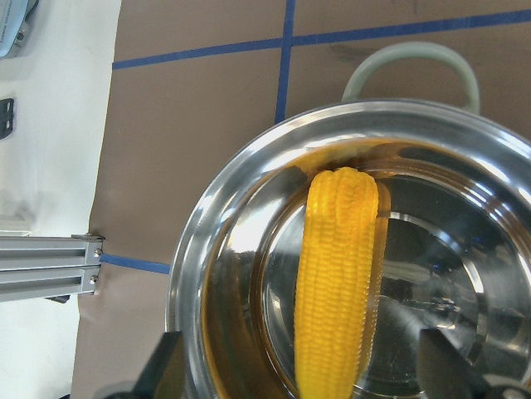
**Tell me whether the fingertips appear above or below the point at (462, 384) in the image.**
above

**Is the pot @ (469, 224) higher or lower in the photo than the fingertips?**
higher

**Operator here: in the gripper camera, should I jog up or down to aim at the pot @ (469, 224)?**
up

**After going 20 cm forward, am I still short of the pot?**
no

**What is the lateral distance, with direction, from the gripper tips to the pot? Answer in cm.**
11.6 cm right

